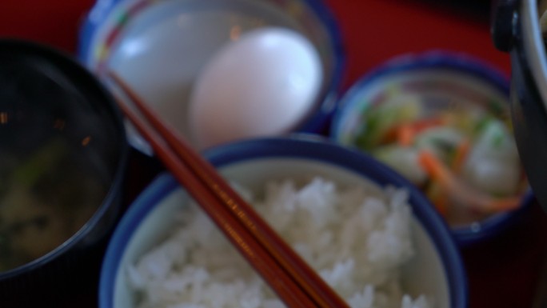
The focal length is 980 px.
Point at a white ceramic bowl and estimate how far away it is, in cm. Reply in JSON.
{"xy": [436, 95], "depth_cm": 41.6}
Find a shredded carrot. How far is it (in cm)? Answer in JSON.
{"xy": [462, 189], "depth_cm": 38.3}
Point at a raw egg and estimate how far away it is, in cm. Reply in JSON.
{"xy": [254, 86], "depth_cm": 38.0}
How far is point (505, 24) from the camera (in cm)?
27.7
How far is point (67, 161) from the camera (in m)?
0.344
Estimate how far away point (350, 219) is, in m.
0.339
